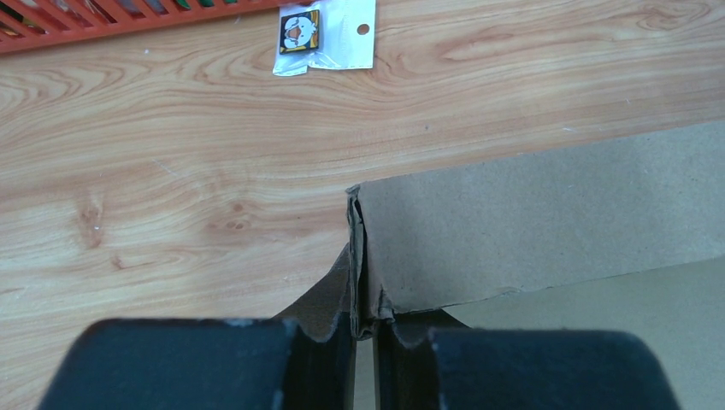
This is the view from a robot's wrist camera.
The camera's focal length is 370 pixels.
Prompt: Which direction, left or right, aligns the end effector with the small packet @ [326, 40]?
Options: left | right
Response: left

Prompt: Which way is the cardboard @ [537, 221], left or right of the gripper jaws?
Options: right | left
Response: right

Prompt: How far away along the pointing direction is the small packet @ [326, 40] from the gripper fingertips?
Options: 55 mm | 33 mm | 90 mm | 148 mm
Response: 148 mm

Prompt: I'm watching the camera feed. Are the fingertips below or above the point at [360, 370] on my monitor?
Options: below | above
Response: above

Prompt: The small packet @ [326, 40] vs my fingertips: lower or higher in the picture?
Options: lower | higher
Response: higher

